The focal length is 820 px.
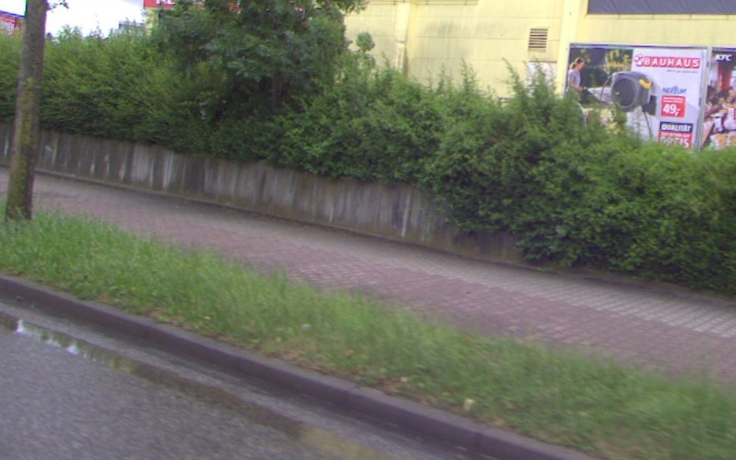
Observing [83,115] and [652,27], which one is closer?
[83,115]

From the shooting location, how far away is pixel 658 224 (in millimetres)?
10695

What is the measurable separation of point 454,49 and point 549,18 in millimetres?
3363

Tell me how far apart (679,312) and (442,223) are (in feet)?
15.5

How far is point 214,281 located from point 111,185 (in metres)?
11.4

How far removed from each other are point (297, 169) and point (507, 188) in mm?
4399

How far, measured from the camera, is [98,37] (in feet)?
61.5

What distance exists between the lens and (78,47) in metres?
19.6

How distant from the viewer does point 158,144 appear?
56.6ft

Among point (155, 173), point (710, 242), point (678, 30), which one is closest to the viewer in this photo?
point (710, 242)

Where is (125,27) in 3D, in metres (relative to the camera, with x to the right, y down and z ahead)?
(-5.21, -4.27, 18.78)

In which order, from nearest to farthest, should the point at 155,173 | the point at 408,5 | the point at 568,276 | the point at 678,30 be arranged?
the point at 568,276 < the point at 155,173 < the point at 678,30 < the point at 408,5

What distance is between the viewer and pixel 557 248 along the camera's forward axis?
11291 millimetres

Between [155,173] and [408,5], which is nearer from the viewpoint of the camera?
[155,173]

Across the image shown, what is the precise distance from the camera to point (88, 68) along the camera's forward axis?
1874cm

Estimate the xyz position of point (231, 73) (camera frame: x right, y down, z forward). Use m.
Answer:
(-2.38, -2.70, 15.14)

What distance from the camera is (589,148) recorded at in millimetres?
11417

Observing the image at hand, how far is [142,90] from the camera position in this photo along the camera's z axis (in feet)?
57.0

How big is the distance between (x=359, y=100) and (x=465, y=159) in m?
2.59

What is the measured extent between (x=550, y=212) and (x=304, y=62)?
5.31 m

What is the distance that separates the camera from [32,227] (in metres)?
9.07

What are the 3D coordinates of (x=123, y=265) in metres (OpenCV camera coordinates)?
(-2.15, 0.30, 7.85)

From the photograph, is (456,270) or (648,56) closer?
(456,270)
